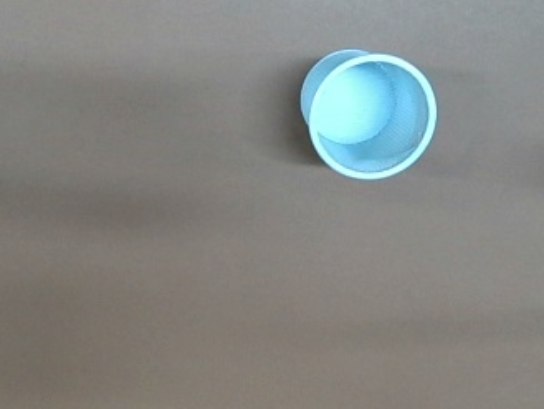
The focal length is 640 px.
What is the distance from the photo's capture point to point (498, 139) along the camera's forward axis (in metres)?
0.565

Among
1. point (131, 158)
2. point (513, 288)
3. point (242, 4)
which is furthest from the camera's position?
point (513, 288)

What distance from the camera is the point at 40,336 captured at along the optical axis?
0.609 meters

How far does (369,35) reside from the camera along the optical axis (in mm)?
535

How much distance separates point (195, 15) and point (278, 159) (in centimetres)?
14.0

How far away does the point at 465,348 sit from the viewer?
624mm

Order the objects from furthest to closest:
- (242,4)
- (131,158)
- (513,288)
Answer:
1. (513,288)
2. (131,158)
3. (242,4)

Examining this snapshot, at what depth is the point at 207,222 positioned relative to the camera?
57.9cm

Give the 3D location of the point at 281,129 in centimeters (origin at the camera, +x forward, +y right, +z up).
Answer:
(55.6, 0.7, 6.4)

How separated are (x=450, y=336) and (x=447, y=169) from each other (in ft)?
0.538

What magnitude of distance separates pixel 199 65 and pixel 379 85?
15.1 centimetres

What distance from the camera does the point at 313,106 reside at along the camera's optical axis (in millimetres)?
455

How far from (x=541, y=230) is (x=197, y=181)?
310mm

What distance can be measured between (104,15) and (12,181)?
17.1cm

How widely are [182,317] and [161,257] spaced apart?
0.064m

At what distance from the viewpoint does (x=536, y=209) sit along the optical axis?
0.584 metres

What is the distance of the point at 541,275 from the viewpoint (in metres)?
0.604

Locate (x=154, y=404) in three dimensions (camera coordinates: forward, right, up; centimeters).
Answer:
(63.5, -11.9, -20.1)

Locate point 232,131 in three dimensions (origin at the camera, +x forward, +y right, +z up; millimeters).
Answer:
(555, -35, 63)

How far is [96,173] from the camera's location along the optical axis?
562 millimetres

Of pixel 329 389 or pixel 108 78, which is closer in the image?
pixel 108 78

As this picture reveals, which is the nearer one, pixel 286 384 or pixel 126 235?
pixel 126 235

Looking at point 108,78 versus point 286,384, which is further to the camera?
point 286,384
